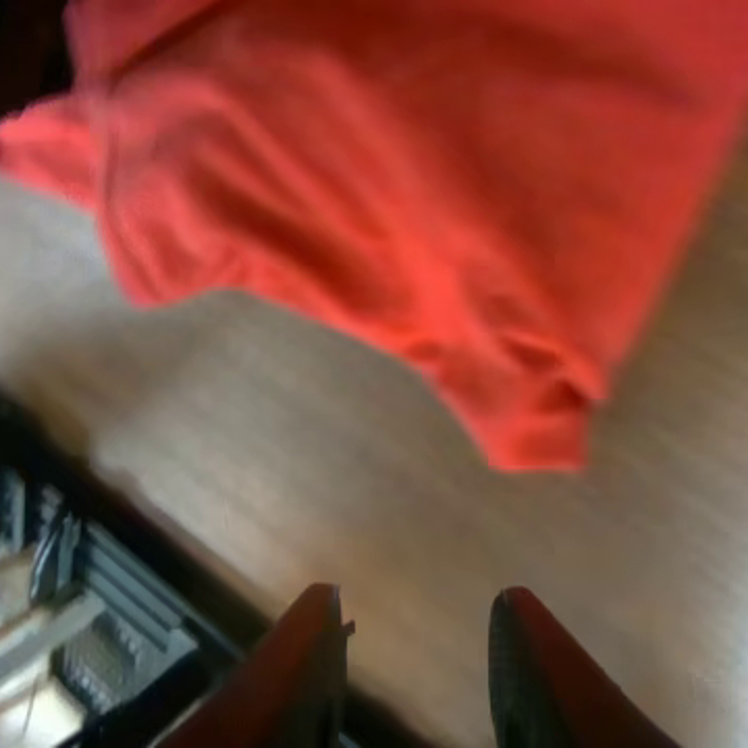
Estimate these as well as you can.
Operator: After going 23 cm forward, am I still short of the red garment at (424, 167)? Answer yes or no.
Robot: No.
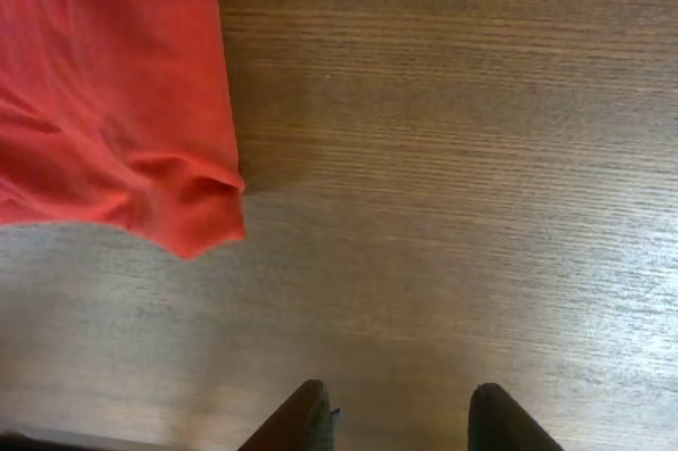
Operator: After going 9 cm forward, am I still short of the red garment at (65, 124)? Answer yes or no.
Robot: Yes.
